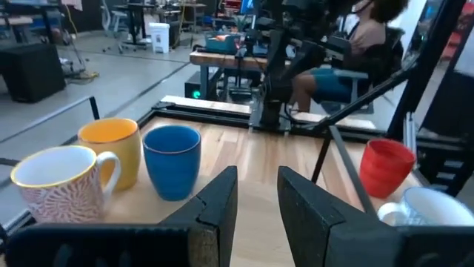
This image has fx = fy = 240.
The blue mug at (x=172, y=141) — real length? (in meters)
I'd say 0.123 meters.
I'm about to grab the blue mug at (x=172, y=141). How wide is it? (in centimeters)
My estimate is 7.9 centimeters.
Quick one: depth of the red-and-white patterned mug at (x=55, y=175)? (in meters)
Roughly 0.301 meters.
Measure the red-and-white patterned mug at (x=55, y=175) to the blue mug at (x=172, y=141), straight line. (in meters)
Around 0.165 meters, point to point.
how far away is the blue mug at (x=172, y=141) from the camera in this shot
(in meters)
That's 0.407 meters.
